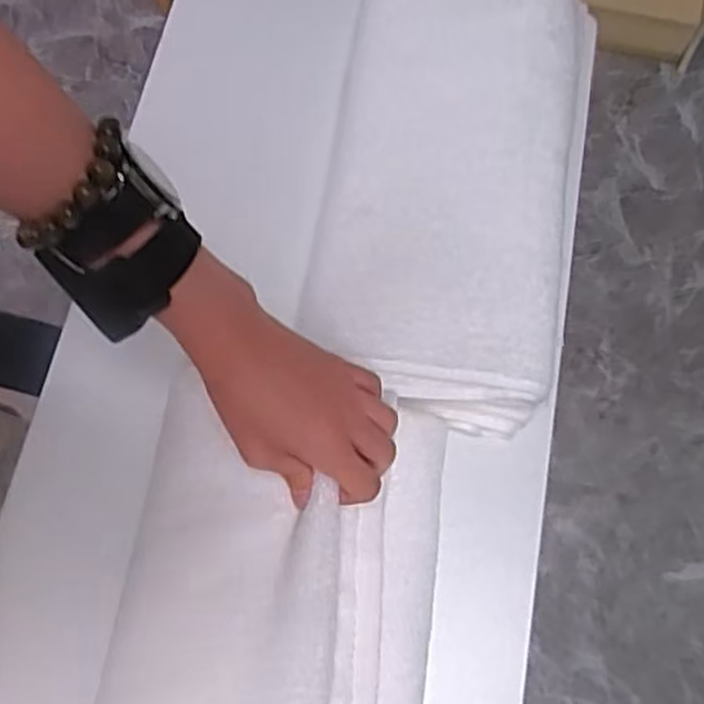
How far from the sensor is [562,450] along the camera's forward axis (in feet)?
4.368

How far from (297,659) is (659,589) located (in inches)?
39.13

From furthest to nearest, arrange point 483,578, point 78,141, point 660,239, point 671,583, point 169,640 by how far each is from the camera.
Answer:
point 660,239, point 671,583, point 483,578, point 169,640, point 78,141

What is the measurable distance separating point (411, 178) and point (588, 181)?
1.014m

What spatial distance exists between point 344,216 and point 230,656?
313 mm

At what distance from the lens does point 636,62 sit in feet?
5.024

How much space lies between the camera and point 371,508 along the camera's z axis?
1.697 feet

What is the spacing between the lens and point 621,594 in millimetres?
1255

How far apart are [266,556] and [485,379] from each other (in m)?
0.187

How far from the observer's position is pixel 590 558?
127.3 cm

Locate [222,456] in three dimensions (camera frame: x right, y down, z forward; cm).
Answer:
(-8.2, 6.6, 48.5)

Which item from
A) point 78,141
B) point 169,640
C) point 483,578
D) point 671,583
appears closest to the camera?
point 78,141

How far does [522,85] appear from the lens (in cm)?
57.3

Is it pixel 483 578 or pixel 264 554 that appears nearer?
pixel 264 554

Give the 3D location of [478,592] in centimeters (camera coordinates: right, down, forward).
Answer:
(9.1, 17.3, 55.4)

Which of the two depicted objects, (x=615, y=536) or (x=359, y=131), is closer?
(x=359, y=131)

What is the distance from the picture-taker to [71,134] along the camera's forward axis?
13.61 inches

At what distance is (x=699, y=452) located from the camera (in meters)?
1.329

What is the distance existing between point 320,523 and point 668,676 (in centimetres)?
101.5

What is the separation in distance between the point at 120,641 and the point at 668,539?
42.04 inches

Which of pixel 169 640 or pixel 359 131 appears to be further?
pixel 359 131

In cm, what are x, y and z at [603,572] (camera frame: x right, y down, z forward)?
(41.5, 36.3, 126.5)

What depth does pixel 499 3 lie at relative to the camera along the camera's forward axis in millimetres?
591
